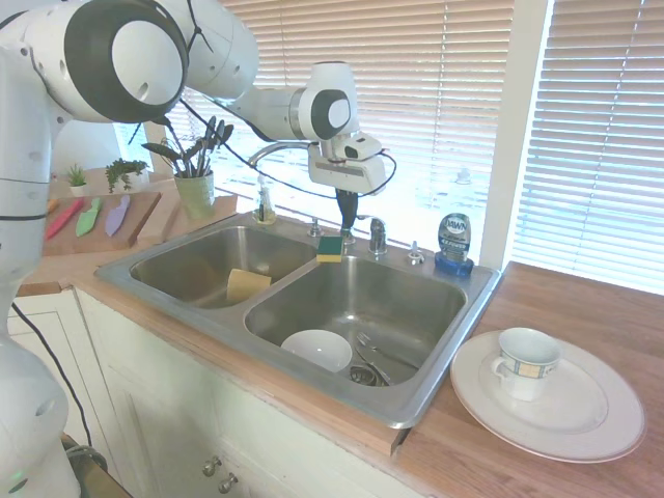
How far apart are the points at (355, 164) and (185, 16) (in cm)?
42.2
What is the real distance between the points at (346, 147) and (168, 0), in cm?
41.9
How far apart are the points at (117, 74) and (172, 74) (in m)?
0.051
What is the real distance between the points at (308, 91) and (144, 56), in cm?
38.3
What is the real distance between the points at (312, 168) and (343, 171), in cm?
9.6
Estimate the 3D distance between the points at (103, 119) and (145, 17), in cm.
10.8
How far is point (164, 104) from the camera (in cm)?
38.6
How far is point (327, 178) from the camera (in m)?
0.894
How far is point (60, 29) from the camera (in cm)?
34.3
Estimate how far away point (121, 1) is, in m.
0.349
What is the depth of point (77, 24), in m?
0.333
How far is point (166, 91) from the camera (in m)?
0.381
